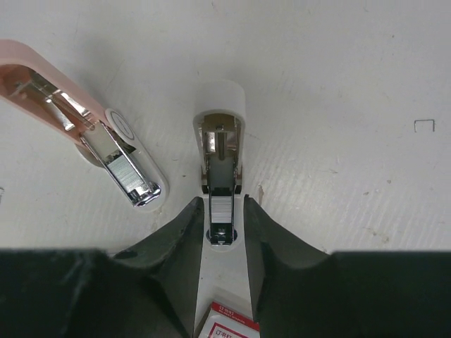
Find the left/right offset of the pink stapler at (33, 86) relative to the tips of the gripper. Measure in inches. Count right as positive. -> -3
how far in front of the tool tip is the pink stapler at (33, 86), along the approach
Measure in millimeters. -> 23
